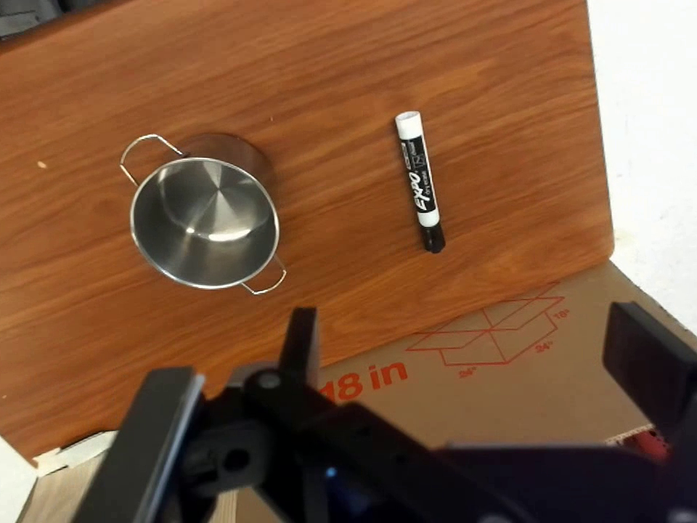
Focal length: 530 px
Prompt: Quick sanity check: the marker more than 900 millimetres out from the camera? Return a boolean.
Response: false

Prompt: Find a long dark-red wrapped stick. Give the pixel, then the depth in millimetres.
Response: There isn't a long dark-red wrapped stick in this view.

